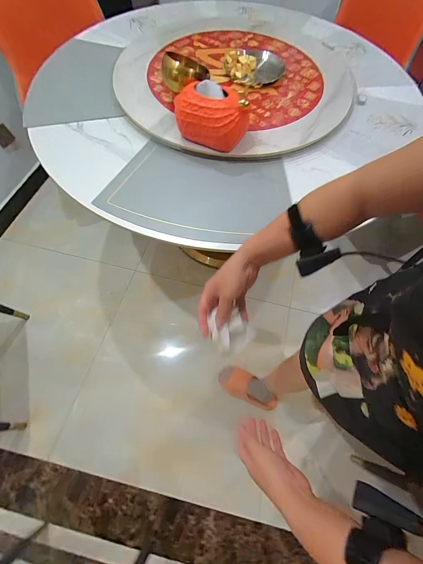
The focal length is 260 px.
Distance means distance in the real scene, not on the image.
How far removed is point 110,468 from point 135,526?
20.2 cm

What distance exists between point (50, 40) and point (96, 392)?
1.686 meters

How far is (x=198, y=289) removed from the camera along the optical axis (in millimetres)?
1335

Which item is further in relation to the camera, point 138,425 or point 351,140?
point 138,425

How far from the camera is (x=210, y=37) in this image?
94.1cm

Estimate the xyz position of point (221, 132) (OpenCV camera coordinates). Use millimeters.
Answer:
(28, -370, 607)

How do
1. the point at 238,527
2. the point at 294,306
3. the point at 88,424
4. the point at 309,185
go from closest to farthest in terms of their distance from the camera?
1. the point at 309,185
2. the point at 238,527
3. the point at 88,424
4. the point at 294,306

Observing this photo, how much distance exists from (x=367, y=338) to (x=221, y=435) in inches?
34.48

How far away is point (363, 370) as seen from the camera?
466 mm

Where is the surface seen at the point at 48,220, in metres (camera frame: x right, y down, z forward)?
(-0.924, -0.377, 1.617)

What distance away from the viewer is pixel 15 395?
4.343ft

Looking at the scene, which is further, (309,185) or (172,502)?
(172,502)

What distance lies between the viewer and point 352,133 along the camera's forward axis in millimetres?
691

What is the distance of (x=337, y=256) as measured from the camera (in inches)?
15.02

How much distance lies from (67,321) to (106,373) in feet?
1.079

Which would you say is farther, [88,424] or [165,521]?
[88,424]

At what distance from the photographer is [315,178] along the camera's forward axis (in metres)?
0.661

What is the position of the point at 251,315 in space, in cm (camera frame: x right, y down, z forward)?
(21.1, 15.4, 129.7)

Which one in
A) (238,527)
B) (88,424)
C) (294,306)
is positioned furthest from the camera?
(294,306)

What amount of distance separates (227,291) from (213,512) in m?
1.009

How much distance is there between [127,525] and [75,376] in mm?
554

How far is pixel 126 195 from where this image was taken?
66.4 centimetres

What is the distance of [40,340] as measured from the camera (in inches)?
50.80
